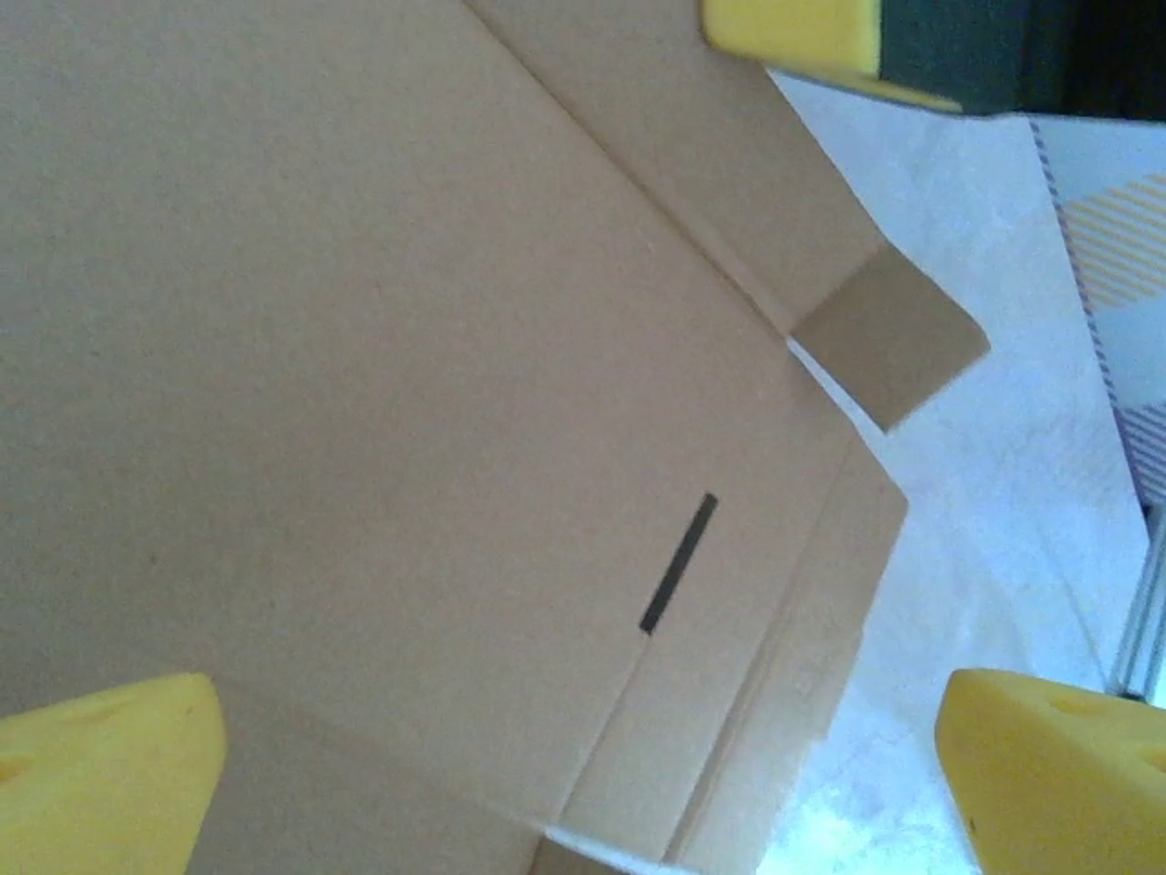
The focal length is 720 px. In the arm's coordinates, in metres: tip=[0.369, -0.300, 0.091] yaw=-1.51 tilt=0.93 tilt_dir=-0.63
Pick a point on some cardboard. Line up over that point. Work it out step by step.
Cardboard: pixel (387, 381)
Going straight down, the gripper lands at: (355, 670)
Gap right in the image ≈ 0.003 m
Gap up in the image ≈ 0.061 m
Image right, in the arm's axes = (cos(yaw), sin(yaw)) = (cos(-1.51), sin(-1.51)) = (0.061, -0.998)
Image up, in the arm's axes = (-sin(yaw), cos(yaw)) = (0.998, 0.061)
Move = gap right × image right + gap up × image up = 0.003 × (0.061, -0.998) + 0.061 × (0.998, 0.061) = (0.061, 0.001) m
Target = tip + move = (0.369, -0.300) + (0.061, 0.001) = (0.430, -0.299) m
Distance to move = √(0.061² + 0.001²) = 0.061 m
Lined up before moving (within 0.02 m)? 0.061 ≥ 0.02, so no
